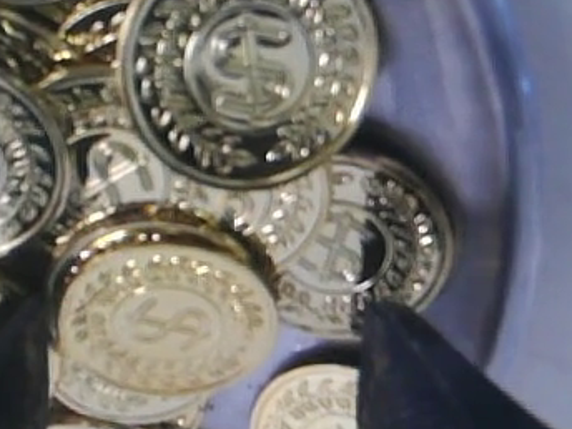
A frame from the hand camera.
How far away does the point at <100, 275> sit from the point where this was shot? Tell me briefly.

The point at <100, 275> lies at roughly 0.120 meters from the camera.

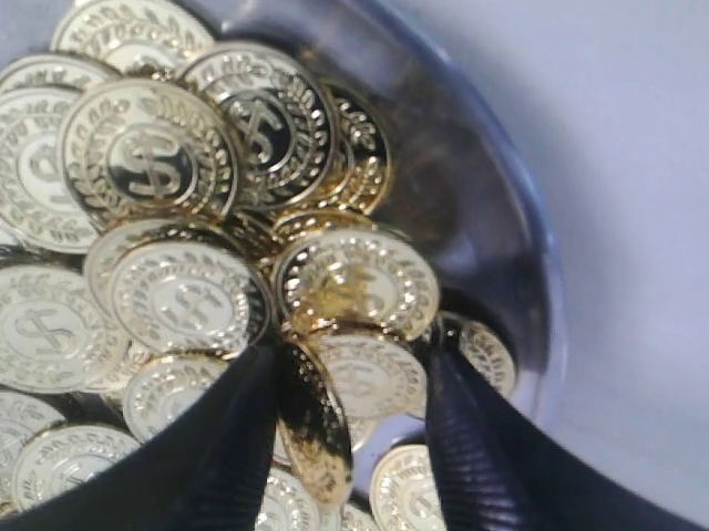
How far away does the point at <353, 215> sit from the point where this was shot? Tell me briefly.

The point at <353, 215> lies at roughly 0.113 meters from the camera.

